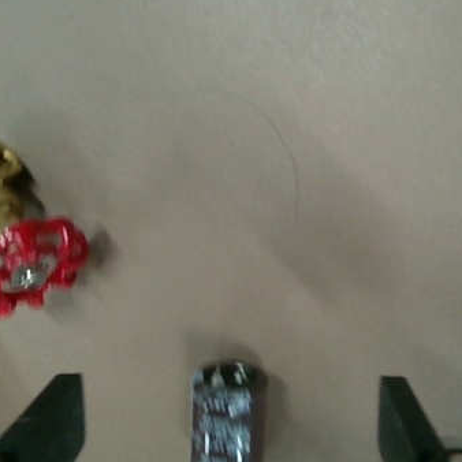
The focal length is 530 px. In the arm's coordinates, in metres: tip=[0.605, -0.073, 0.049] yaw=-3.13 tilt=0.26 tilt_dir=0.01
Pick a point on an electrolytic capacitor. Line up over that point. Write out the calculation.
Electrolytic capacitor: pixel (227, 388)
Spot straight below the gripper: (273, 346)
Gap right in the picture: about -0.013 m
Gap up in the picture: about -0.010 m
Picture right, in the arm's axes = (cos(yaw), sin(yaw)) = (cos(-3.13), sin(-3.13)) = (-1.000, -0.012)
Picture up, in the arm's axes = (-sin(yaw), cos(yaw)) = (0.012, -1.000)
Move = gap right * picture right + gap up * picture up = -0.013 * (-1.000, -0.012) + (-0.010) * (0.012, -1.000) = (0.013, 0.010) m
Target = tip + move = (0.605, -0.073) + (0.013, 0.010) = (0.618, -0.063) m
Distance to move = sqrt(0.013^2 + 0.010^2) = 0.016 m
Already lined up (within 0.02 m)? 0.016 < 0.02, so yes
